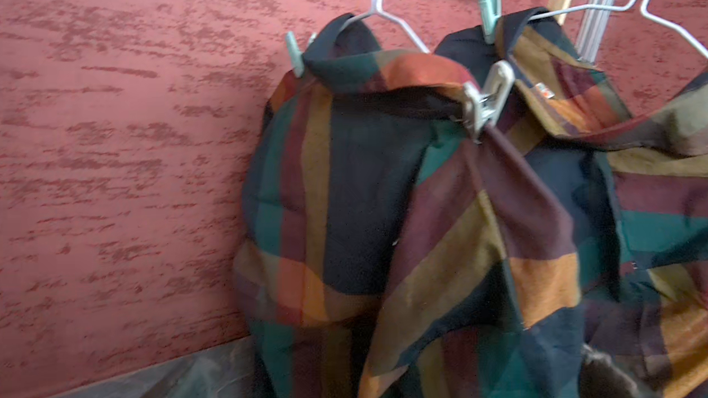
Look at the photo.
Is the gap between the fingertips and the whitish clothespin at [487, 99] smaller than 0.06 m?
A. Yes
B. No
B
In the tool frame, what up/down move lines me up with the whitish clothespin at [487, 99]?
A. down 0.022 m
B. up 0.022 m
B
